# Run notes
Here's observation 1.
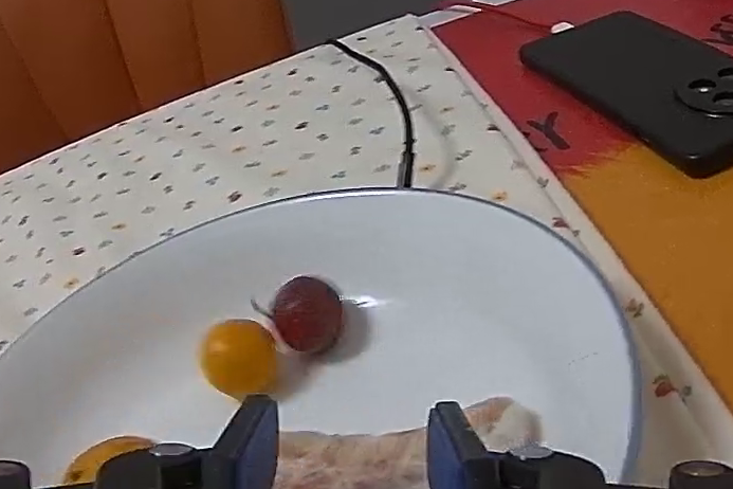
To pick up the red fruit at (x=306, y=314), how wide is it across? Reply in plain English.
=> Side to side, the width of the red fruit at (x=306, y=314) is about 1.0 in.
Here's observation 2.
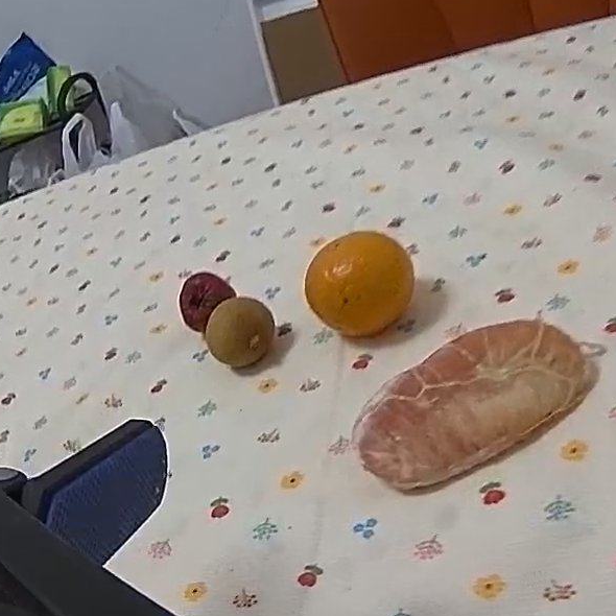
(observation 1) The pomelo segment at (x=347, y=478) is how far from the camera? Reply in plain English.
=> Seen from the camera, the pomelo segment at (x=347, y=478) lies at a depth of 7.5 in.
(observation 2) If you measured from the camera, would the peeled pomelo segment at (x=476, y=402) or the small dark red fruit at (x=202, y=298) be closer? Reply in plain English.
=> Depth-wise, of the peeled pomelo segment at (x=476, y=402) and the small dark red fruit at (x=202, y=298), the nearer is the peeled pomelo segment.
